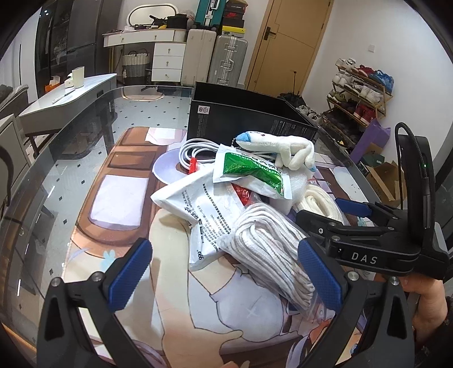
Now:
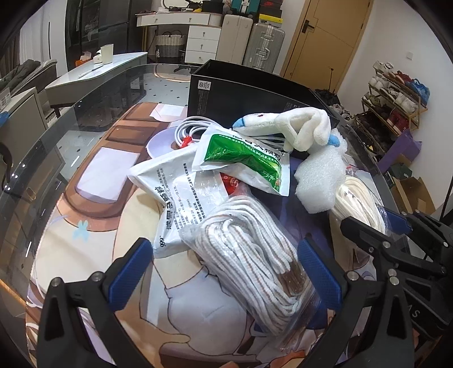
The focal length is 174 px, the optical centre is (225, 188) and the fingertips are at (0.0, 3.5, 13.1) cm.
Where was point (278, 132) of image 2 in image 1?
[278, 152]
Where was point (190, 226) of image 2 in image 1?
[221, 237]
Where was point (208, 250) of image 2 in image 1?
[242, 252]
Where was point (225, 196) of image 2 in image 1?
[241, 207]
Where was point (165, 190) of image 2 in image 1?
[191, 209]
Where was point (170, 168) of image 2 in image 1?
[192, 189]
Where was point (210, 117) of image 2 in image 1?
[209, 138]
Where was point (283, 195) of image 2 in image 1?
[288, 198]
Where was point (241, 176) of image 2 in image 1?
[252, 186]
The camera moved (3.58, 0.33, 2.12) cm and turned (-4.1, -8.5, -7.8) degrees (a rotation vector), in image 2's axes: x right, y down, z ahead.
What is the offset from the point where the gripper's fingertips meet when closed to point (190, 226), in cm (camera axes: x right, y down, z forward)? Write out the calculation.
Same point in image 1: (221, 237)
Lens distortion: small
Corrected for the turn = (221, 237) rotated by (4.1, 8.5, 7.8) degrees = (241, 225)
Shift in x = 241 - 190 = 51 px
Pixels from centre = 241 - 225 = 16 px
Depth = (focal length * move right - pixels from centre * move ahead) / shift = (174 * 3.58 - 16 * 2.12) / 51 = (622.92 - 33.92) / 51 = 589 / 51 = 11.5 cm
Right of the camera = (x - centre x) * depth / focal length = (190 - 225) * 11.5 / 174 = -2.3 cm
Down from the camera = (y - centre y) * depth / focal length = (226 - 188) * 11.5 / 174 = 2.5 cm
Offset = (right, down, depth) - fingertips = (-2.3, 2.5, 11.5) - (0.0, 3.5, 13.1) = (-2.3, -1.0, -1.6) cm
Between the fingers? maybe
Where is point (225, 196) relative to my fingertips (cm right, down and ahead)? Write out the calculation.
Same point in image 1: (241, 207)
Lens distortion: small
Corrected for the turn = (241, 207) rotated by (4.1, 8.5, 7.8) degrees = (265, 199)
Shift in x = 265 - 225 = 40 px
Pixels from centre = 265 - 225 = 40 px
Depth = (focal length * move right - pixels from centre * move ahead) / shift = (174 * 3.58 - 40 * 2.12) / 40 = (622.92 - 84.8) / 40 = 538.12 / 40 = 13.5 cm
Right of the camera = (x - centre x) * depth / focal length = (225 - 225) * 13.5 / 174 = 0.0 cm
Down from the camera = (y - centre y) * depth / focal length = (196 - 188) * 13.5 / 174 = 0.6 cm
Offset = (right, down, depth) - fingertips = (0.0, 0.6, 13.5) - (0.0, 3.5, 13.1) = (0.0, -2.9, 0.4) cm
Between the fingers? no
